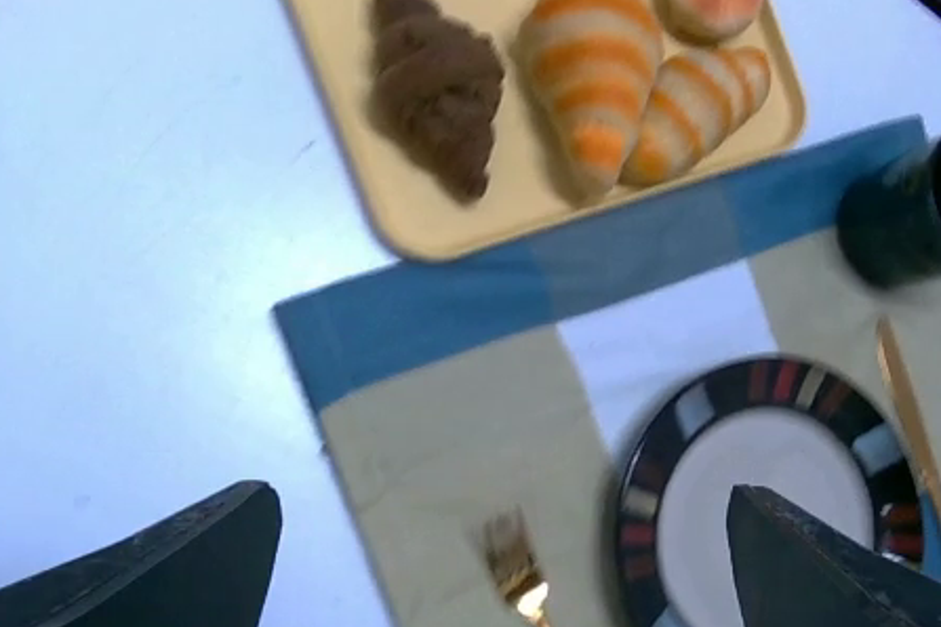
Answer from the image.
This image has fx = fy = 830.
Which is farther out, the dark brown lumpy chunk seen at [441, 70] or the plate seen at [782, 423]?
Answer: The plate
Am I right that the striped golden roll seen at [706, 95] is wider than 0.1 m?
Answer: No
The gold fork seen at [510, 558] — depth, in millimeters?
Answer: 467 mm
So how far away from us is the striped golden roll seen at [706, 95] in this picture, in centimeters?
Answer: 49.6 cm
